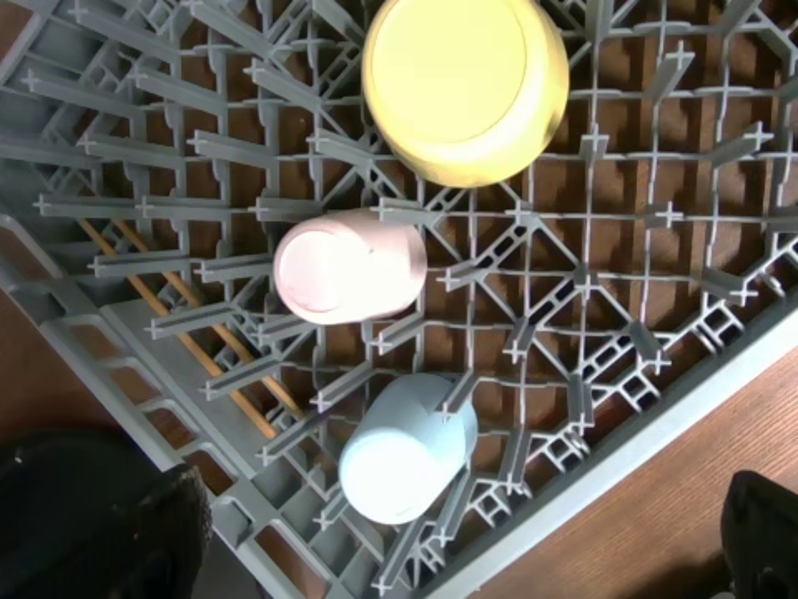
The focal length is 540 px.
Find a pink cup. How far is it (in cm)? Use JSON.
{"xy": [351, 258], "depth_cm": 28.8}
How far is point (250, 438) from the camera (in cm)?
39.8
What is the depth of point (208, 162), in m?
0.405
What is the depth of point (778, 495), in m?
0.081
